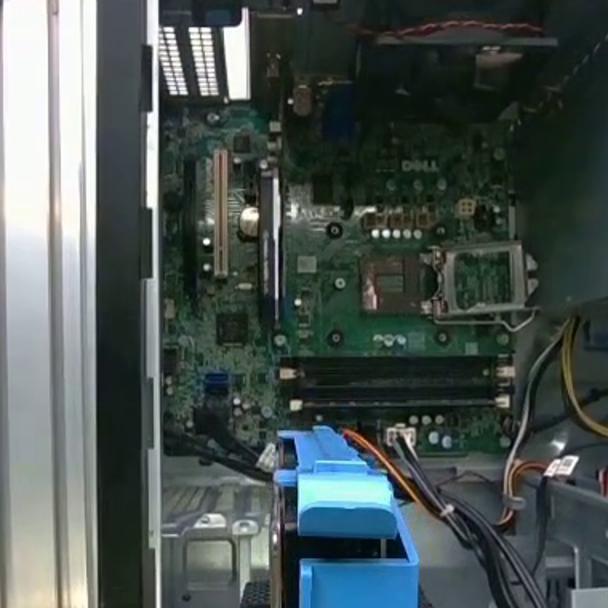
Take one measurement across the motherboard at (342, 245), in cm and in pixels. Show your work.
True size: about 20.7 cm
Opposite edges: (342, 124), (342, 424)
Apparent size = 424 - 124 = 300 px
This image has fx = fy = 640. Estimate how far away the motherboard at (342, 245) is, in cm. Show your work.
Depth = focal length * true size / apparent size = 640 * 20.7 / 300 = 44.2 cm
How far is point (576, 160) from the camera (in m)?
0.368
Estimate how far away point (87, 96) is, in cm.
45.4
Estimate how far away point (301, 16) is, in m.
0.321
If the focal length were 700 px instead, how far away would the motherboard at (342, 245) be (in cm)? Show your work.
Depth = focal length * true size / apparent size = 700 * 20.7 / 300 = 48.3 cm
